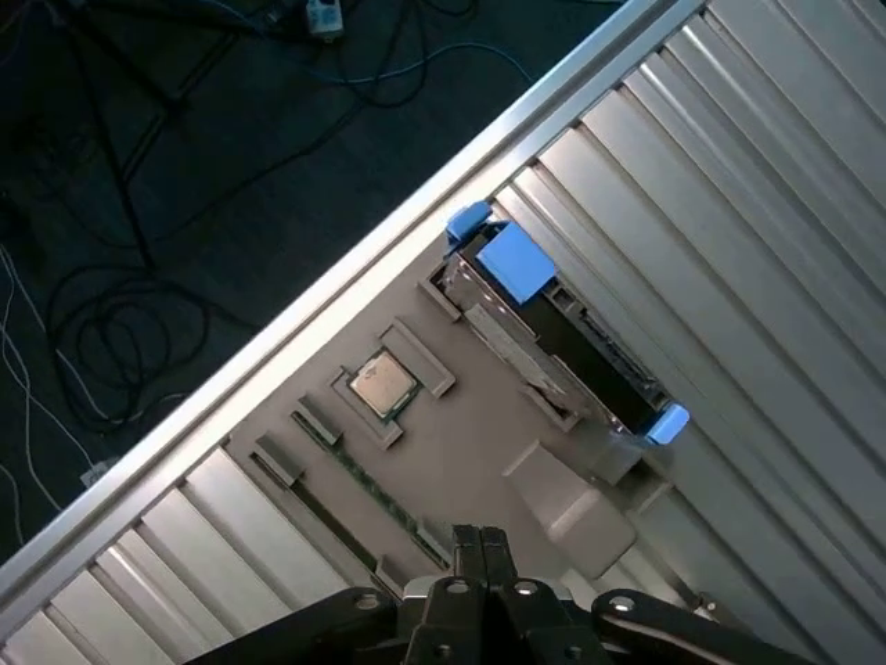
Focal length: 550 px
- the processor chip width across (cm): 3.6
